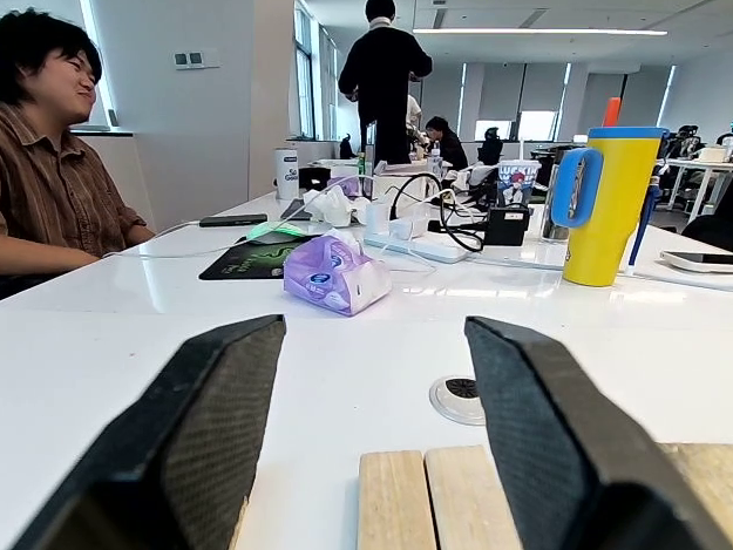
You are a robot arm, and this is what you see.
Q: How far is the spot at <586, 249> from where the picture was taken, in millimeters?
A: About 495 millimeters.
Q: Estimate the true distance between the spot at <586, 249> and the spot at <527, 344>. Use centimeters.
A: About 50.8 centimeters.
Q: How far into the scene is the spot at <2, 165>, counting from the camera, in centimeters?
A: About 80.7 centimeters.
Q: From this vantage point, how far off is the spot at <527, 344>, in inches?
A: About 2.8 inches.
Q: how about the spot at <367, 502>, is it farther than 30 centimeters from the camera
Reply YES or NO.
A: NO.
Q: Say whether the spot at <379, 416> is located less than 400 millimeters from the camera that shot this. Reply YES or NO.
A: YES.
